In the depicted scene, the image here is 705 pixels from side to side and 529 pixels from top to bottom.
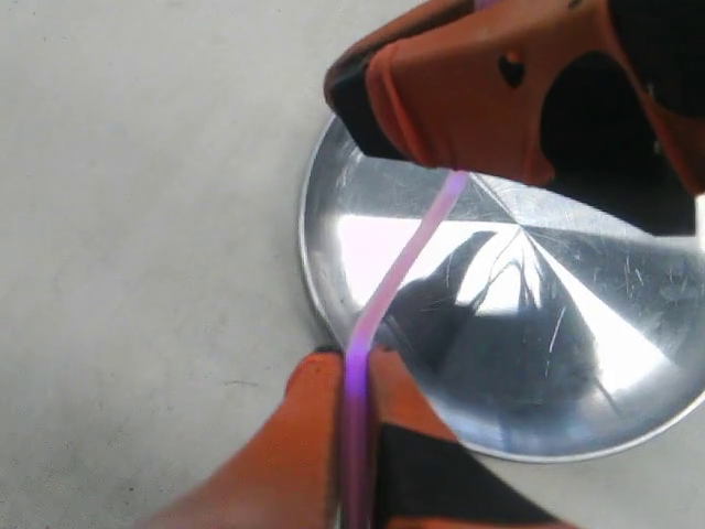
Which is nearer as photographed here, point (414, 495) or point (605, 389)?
point (414, 495)

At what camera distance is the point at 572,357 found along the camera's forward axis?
12.09 inches

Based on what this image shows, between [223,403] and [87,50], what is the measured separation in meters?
0.247

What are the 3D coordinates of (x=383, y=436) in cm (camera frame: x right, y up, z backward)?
(0.5, -2.9, -8.0)

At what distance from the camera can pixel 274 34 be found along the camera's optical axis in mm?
364

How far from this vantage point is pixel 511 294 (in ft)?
1.039

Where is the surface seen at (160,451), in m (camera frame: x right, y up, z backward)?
(-0.103, -0.114, -0.295)

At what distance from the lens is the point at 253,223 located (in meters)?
0.328

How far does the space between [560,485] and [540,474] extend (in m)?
0.011

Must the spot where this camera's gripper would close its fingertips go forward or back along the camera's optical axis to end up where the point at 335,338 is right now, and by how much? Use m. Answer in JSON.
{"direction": "forward", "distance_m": 0.179}

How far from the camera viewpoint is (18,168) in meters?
0.340

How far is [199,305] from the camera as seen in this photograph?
1.034 ft

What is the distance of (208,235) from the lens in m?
0.327

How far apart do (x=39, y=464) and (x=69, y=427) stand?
24 millimetres

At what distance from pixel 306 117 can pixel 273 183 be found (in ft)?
0.162

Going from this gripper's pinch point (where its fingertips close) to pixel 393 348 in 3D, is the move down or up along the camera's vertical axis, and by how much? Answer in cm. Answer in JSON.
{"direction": "down", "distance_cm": 3.1}

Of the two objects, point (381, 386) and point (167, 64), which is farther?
point (167, 64)

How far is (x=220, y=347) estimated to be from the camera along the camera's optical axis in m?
0.309

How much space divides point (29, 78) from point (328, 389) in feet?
1.178

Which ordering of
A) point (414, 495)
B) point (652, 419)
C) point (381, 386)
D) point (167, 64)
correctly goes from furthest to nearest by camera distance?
point (167, 64) → point (652, 419) → point (381, 386) → point (414, 495)

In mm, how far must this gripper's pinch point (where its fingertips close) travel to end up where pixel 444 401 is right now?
197

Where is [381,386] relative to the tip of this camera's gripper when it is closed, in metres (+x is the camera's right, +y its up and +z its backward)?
(0.004, 0.006, 0.025)

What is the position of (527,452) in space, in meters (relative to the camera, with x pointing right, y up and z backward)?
(0.091, -0.110, -0.283)

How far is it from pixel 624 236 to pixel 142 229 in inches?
11.30

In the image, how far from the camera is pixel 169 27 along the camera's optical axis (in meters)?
0.366

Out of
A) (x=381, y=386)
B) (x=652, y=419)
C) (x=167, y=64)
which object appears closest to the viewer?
(x=381, y=386)

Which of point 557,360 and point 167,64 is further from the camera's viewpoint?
point 167,64
